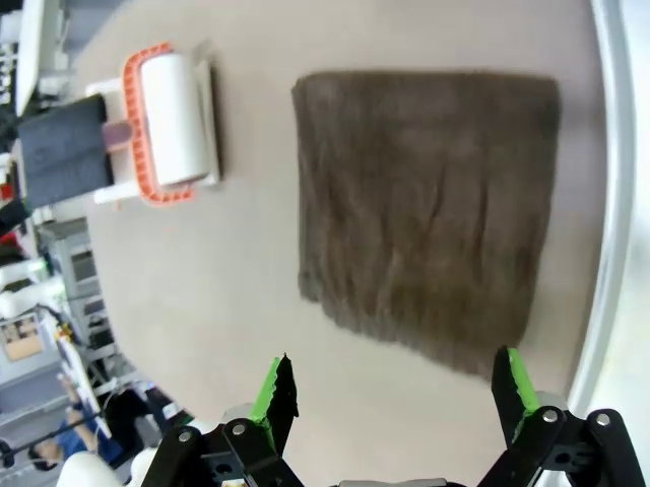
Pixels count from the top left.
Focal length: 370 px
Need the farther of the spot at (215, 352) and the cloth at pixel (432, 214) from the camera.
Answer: the spot at (215, 352)
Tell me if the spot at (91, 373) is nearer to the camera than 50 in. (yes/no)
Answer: no
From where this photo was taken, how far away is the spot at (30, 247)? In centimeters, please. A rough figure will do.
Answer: 146 cm
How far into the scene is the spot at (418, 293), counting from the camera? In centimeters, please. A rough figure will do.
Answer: 21 cm
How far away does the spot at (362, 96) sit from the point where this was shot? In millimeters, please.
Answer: 199 mm
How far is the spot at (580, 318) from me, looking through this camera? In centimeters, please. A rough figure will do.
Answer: 16 cm
